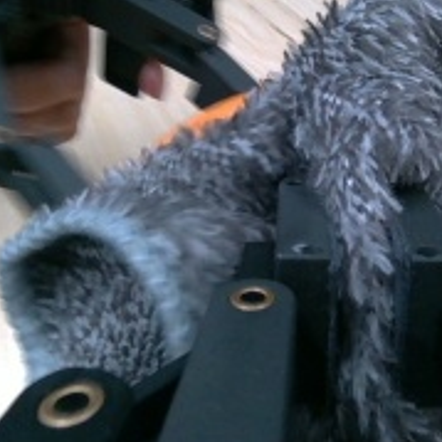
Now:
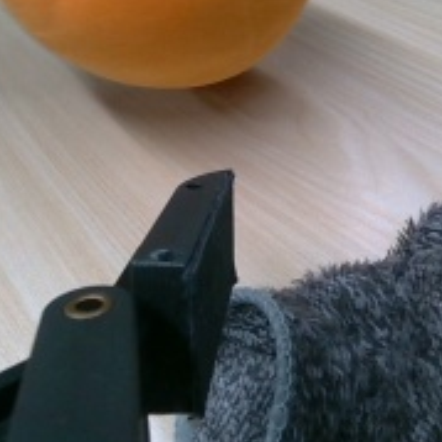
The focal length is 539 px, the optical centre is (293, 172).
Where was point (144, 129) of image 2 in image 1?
hidden
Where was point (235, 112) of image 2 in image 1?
out of view
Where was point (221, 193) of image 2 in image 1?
on the gripper
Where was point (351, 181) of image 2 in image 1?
out of view
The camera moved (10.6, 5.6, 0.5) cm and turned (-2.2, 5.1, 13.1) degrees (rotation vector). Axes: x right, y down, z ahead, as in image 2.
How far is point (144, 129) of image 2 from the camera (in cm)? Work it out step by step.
Same point in image 1: hidden, so can't triangulate
Depth by eye ≈ 25.6 cm
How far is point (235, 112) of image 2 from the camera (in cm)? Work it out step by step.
Same point in image 1: out of view, so can't triangulate
Depth by eye ≈ 25.7 cm
